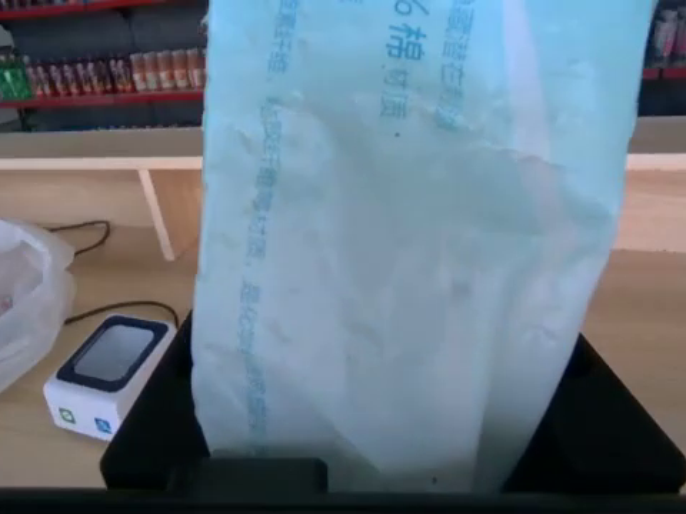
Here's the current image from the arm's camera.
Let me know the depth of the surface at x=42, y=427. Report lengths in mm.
465 millimetres.
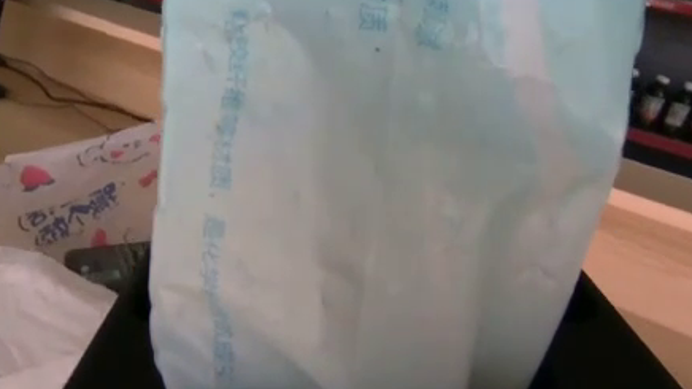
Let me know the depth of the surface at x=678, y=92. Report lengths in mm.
1892 millimetres.
